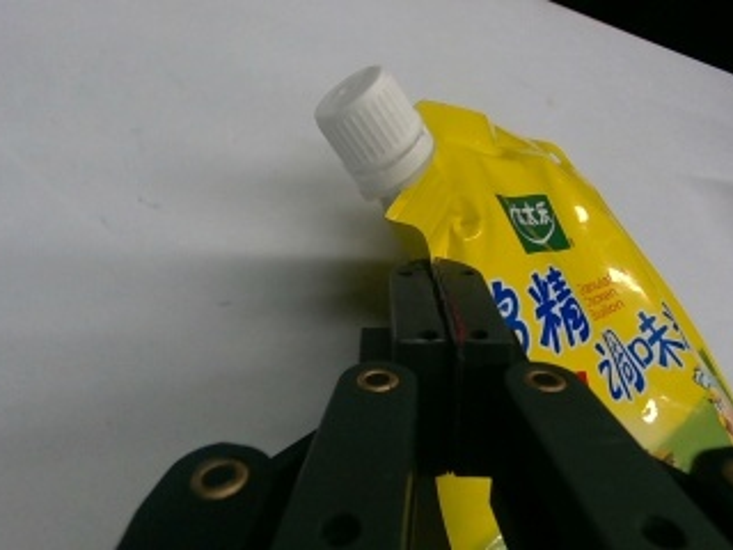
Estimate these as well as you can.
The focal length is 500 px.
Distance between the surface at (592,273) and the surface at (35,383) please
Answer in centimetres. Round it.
Approximately 13 centimetres
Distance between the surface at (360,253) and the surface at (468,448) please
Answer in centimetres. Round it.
Approximately 9 centimetres
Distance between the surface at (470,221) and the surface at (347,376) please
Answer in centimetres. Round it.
Approximately 6 centimetres
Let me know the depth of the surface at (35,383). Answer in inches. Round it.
Approximately 4 inches
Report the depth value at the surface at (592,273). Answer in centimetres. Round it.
Approximately 13 centimetres
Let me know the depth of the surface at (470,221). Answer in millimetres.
Approximately 123 millimetres
